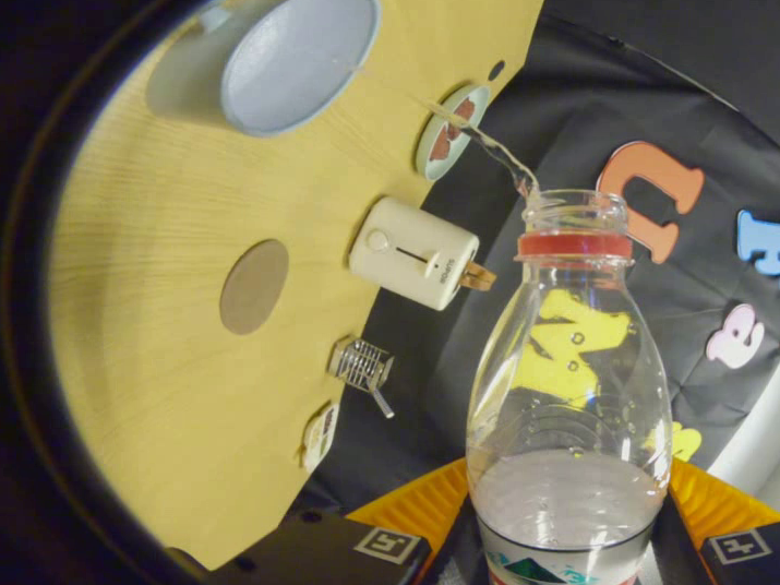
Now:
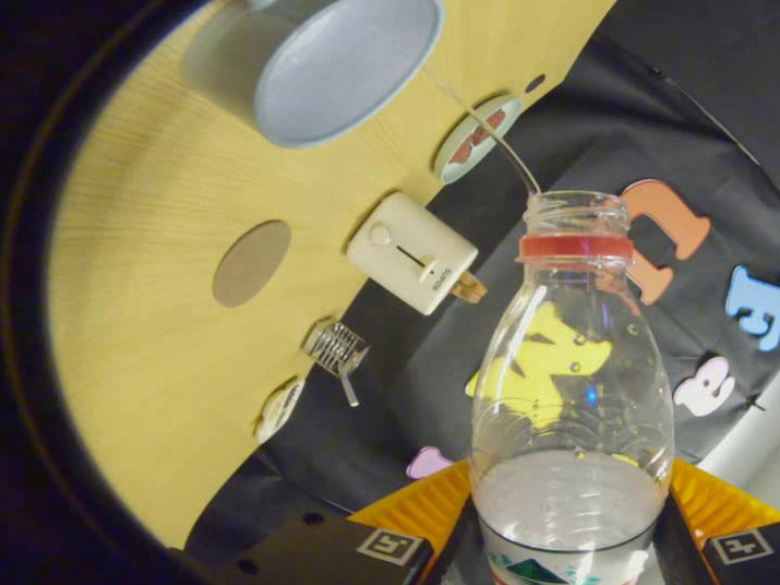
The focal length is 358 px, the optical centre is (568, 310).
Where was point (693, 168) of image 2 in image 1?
[673, 124]
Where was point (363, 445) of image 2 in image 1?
[409, 456]
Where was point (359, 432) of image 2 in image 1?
[398, 442]
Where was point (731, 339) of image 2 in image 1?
[751, 285]
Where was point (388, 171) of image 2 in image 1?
[372, 178]
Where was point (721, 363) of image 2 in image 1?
[746, 310]
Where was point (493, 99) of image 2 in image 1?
[458, 91]
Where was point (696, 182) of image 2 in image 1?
[680, 137]
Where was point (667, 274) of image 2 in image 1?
[672, 230]
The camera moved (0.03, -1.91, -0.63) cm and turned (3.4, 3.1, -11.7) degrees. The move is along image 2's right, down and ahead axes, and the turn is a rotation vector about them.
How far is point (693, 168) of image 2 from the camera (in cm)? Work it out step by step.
Same point in image 1: (673, 124)
Lens distortion: too large to triangulate
Depth: about 92.3 cm
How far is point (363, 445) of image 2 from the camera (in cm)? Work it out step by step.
Same point in image 1: (409, 456)
Lens distortion: too large to triangulate
Depth: about 81.4 cm
